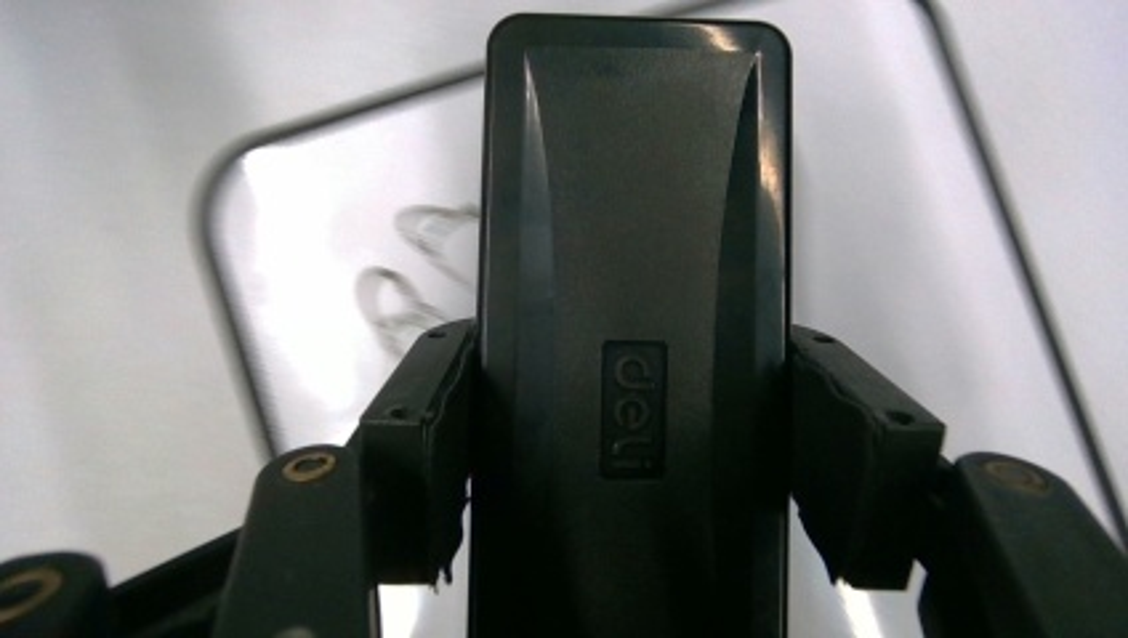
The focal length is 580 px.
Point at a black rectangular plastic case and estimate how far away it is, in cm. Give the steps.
Location: (629, 439)
Endpoints: (484, 326), (787, 329)
Apparent span = √((787 - 484)² + (329 - 326)²) = 303 px
Real span ≈ 4.2 cm
Depth = focal length × real span / apparent span = 580 × 4.2 / 303 = 8.0 cm
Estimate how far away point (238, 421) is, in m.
0.117
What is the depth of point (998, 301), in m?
0.123
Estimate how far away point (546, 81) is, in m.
0.081
